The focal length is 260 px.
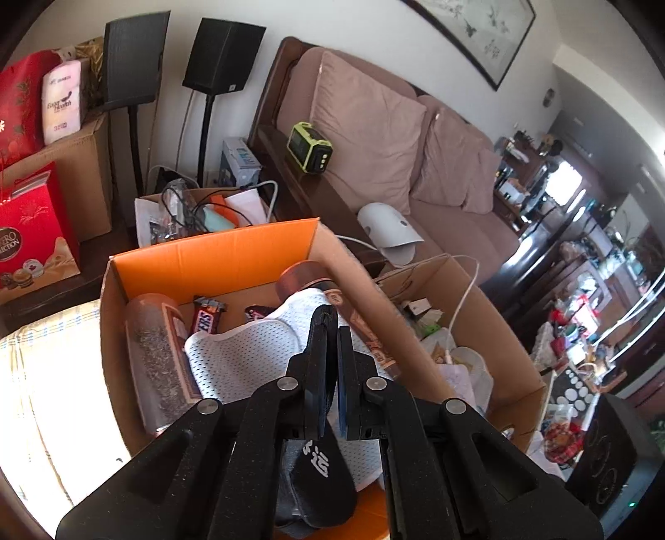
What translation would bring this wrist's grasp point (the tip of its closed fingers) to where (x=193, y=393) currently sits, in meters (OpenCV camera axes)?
(-0.097, 0.055, 0.016)

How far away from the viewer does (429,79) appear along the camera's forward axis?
102.0cm

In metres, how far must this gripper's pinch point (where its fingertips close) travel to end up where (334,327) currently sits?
0.016

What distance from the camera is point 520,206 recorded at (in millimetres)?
1836

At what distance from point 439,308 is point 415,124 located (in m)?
0.803

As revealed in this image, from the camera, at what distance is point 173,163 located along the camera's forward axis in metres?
0.726

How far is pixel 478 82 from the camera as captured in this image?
117.8 centimetres

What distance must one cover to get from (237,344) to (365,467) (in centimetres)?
16.7

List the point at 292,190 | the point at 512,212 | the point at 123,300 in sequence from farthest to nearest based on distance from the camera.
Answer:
the point at 512,212, the point at 292,190, the point at 123,300

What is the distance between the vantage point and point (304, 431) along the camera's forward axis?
6.6cm

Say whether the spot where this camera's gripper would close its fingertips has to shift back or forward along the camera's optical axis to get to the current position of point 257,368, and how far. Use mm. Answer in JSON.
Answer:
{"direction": "forward", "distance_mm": 91}

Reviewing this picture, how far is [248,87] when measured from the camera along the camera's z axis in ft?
2.296

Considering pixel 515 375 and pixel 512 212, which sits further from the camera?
pixel 512 212

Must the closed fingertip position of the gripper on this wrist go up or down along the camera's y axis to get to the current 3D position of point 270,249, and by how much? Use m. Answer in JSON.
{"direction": "up", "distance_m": 0.054}

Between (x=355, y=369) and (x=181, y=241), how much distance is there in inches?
7.70

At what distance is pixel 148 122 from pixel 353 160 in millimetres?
684

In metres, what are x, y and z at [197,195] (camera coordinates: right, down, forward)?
(-0.330, -0.179, 0.558)

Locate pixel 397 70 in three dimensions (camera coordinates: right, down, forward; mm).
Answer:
(309, -912, 904)

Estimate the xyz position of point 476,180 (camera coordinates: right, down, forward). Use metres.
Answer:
(0.952, -0.566, 1.411)

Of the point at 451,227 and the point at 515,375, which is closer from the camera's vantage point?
the point at 515,375

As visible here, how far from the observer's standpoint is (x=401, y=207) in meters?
1.010

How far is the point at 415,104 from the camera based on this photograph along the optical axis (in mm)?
866

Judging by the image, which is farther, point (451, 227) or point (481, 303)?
point (451, 227)

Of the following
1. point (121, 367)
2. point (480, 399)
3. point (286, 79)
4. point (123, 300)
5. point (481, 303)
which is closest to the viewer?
point (121, 367)

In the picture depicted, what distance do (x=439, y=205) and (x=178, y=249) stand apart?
1361 millimetres

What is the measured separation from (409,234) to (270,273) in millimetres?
522

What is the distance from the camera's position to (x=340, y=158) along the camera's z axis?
0.729m
